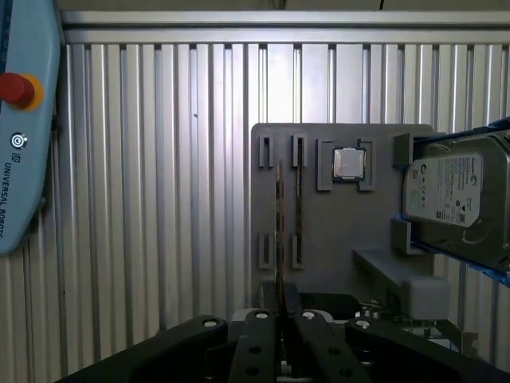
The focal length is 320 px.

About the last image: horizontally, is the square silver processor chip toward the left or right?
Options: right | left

right

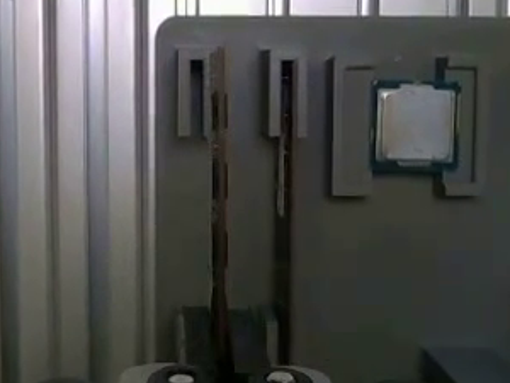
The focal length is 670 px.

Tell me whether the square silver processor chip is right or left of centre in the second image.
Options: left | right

right

